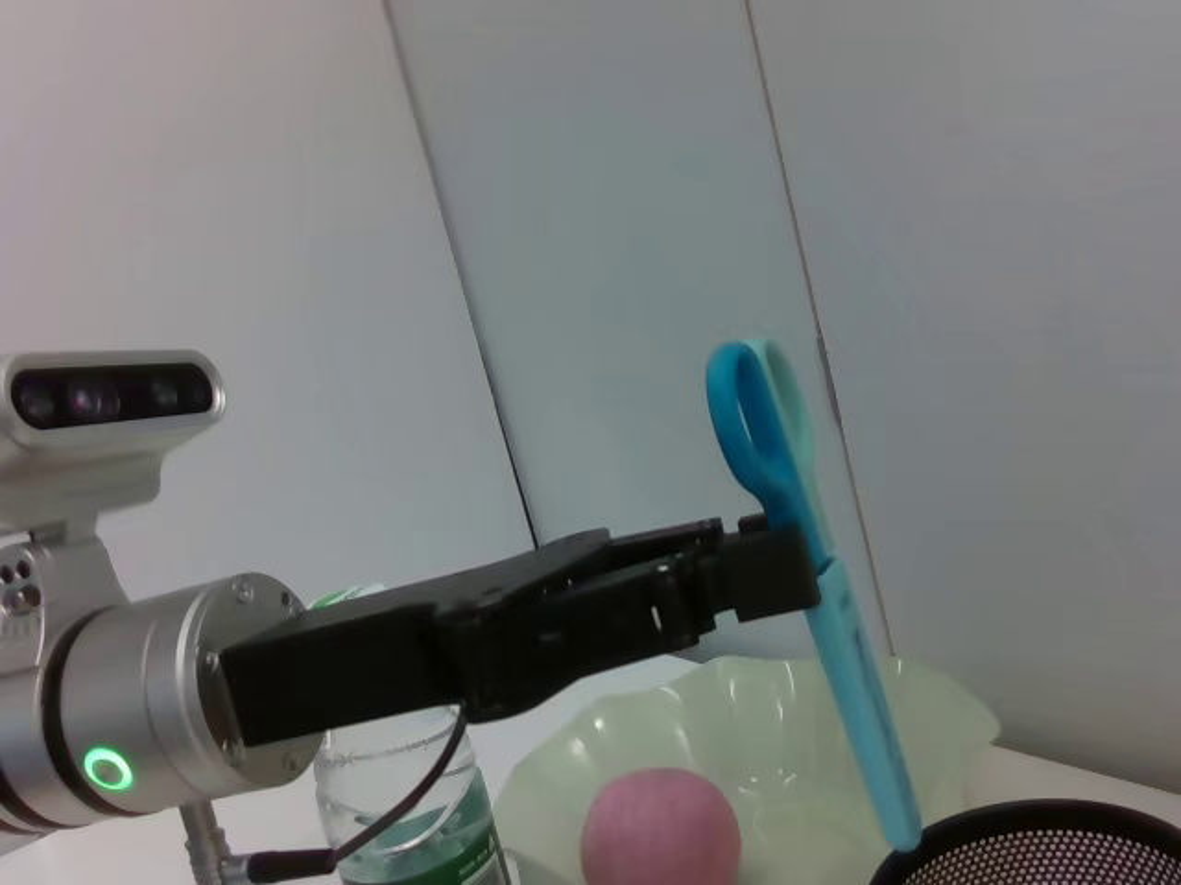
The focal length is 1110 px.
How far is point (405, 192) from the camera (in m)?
0.871
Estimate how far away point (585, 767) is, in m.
0.545
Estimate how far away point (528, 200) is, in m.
0.776
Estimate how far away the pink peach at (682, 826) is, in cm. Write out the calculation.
True size ≈ 6.3 cm
Edge pixels: (584, 826), (737, 826)
Size in the image = 737 - 584 = 153 px
Distance = focal length * true size / size in the image = 1110 * 6.3 / 153 = 45.7 cm
